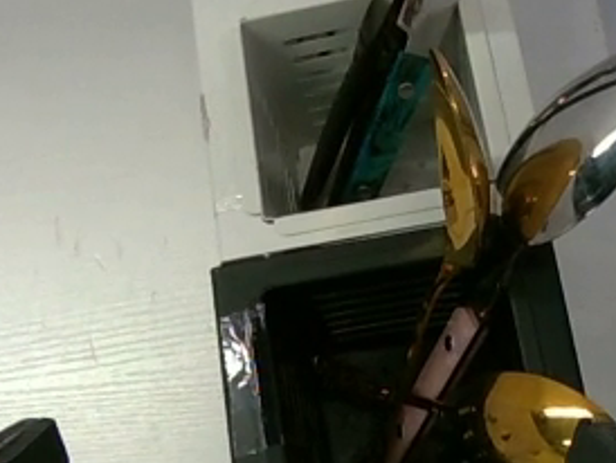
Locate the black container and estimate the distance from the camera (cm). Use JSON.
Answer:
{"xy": [261, 455], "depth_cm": 26.1}

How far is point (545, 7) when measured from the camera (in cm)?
44.4

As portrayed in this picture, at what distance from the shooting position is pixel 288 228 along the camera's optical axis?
0.28 meters

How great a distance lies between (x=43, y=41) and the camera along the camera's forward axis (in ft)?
1.57

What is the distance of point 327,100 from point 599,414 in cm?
18.0

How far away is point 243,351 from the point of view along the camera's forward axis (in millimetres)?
272

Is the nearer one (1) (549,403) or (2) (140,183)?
(1) (549,403)

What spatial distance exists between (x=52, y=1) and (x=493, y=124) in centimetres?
29.7

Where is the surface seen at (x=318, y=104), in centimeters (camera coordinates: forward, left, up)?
(37.0, -0.4, 5.1)

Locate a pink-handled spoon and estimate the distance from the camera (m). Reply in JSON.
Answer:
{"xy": [441, 367], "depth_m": 0.289}

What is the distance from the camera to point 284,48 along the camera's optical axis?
1.077ft

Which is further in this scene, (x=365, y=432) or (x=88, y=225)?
(x=88, y=225)

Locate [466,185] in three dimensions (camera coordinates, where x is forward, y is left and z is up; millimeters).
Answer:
(245, -43, 12)

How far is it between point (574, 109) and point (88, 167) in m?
0.28

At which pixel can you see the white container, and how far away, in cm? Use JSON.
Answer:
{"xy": [228, 73], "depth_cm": 30.5}

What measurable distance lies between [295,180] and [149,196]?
0.09 m

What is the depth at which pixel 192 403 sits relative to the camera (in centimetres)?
40.4

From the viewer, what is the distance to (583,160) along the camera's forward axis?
0.24 m

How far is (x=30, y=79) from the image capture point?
474 millimetres

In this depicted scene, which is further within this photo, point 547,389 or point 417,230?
point 417,230
